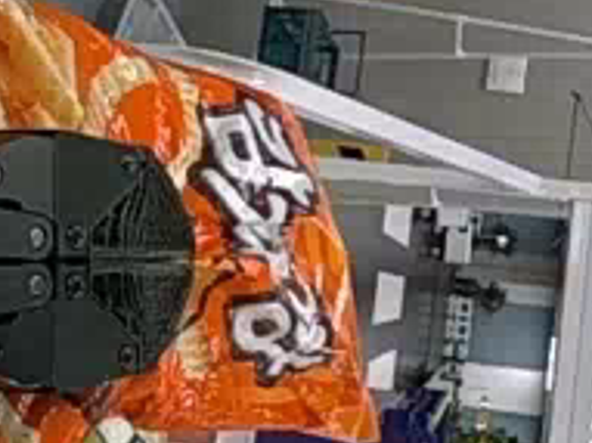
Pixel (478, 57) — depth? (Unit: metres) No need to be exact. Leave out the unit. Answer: 2.18
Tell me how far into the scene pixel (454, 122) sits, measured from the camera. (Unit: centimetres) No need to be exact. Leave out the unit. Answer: 220
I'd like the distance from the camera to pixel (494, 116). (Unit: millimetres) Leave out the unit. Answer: 2162
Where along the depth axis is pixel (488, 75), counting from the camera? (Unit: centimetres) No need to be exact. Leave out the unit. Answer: 218
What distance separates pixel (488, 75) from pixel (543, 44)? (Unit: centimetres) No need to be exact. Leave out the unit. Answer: 21
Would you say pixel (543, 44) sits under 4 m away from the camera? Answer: Yes
